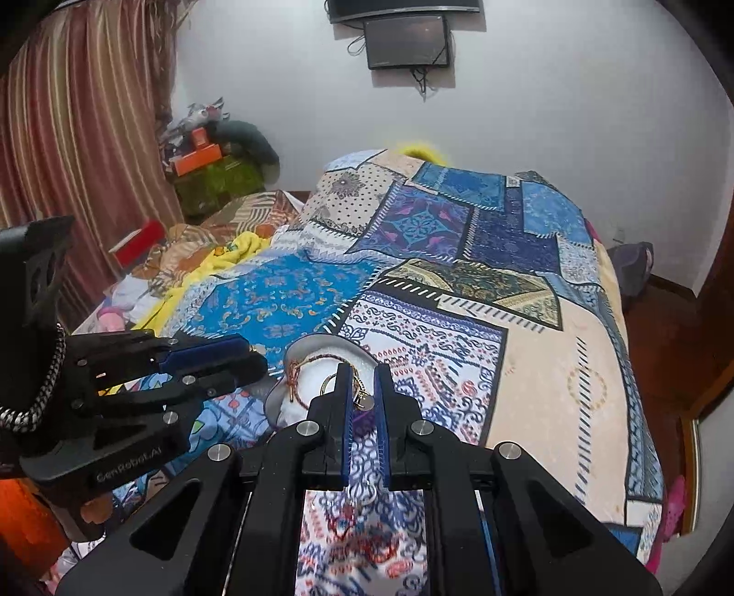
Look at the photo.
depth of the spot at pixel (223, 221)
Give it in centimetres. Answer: Its depth is about 110.0 centimetres.
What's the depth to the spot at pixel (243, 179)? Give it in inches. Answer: Roughly 61.1 inches from the viewpoint.
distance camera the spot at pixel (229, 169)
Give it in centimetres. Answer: Looks like 142.4 centimetres.
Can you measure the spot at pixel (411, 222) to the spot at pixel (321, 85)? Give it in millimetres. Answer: ~1243 millimetres
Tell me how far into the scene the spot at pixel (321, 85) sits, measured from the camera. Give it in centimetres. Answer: Somewhere near 121.1 centimetres.
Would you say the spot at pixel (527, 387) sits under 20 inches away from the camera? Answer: Yes.
